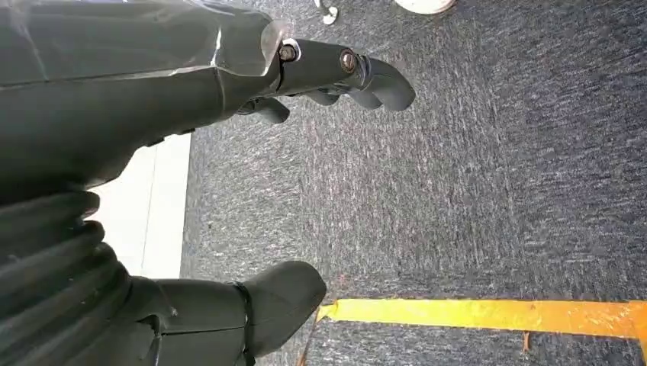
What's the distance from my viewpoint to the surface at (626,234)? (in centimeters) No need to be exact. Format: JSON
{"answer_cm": 43}
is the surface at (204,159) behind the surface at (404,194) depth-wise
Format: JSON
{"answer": true}
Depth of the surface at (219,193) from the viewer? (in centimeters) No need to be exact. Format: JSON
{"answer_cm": 106}
